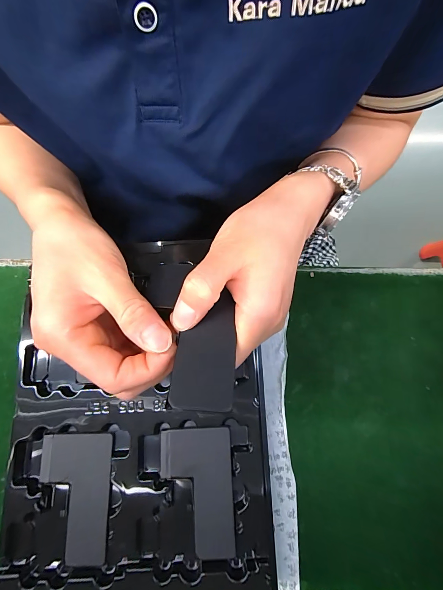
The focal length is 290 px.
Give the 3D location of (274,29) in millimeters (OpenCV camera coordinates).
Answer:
(28, -141, 155)

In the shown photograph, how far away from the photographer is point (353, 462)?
279 millimetres

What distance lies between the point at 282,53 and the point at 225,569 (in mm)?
351

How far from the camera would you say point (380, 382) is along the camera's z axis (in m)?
0.294

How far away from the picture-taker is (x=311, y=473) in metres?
0.276

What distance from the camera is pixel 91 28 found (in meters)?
0.160

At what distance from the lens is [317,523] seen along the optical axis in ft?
0.870

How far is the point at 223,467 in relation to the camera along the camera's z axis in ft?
0.797

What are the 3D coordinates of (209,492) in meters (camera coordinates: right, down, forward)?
(-0.009, 0.162, 0.240)

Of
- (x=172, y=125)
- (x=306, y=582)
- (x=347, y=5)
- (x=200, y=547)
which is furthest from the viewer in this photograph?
(x=306, y=582)

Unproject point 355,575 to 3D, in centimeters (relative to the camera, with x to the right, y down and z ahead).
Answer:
(11.8, 24.6, 25.7)

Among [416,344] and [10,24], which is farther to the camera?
[416,344]

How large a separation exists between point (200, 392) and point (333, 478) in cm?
21.4

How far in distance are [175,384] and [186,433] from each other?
4.97 inches

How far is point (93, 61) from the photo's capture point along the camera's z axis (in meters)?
0.171

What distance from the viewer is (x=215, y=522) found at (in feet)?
0.769

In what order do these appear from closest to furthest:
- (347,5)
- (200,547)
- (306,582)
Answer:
(347,5)
(200,547)
(306,582)

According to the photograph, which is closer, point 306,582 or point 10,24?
point 10,24

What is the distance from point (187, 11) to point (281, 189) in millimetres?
106

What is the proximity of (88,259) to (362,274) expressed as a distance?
10.71 inches

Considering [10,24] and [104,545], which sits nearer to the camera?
[10,24]

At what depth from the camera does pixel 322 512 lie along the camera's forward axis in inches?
10.56

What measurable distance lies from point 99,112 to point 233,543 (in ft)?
1.086
